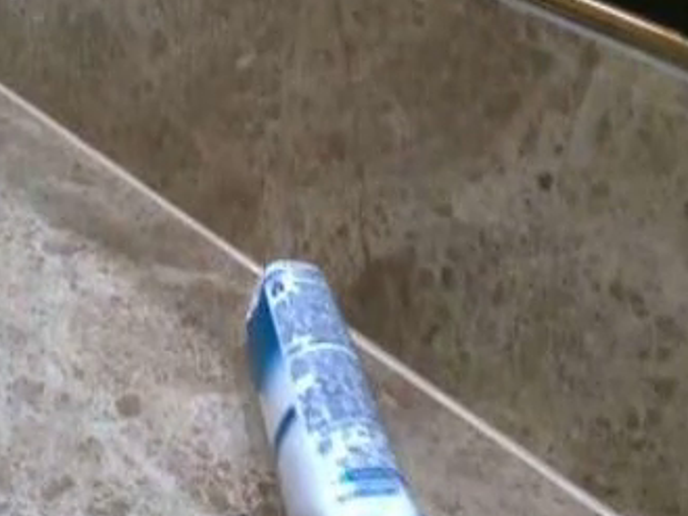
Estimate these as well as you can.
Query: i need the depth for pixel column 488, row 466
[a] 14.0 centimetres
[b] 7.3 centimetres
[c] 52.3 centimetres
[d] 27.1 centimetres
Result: [d]
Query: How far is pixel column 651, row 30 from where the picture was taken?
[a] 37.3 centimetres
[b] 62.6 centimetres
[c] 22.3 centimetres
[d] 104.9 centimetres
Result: [c]
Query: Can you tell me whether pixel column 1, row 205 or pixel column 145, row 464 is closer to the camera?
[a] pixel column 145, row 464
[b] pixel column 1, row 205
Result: [a]
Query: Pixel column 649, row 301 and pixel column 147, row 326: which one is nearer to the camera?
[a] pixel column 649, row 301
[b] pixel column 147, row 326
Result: [a]
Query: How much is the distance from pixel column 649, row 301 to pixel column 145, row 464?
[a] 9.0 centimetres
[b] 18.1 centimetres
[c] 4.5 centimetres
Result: [b]
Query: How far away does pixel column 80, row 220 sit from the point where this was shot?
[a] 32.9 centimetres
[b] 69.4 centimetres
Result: [a]
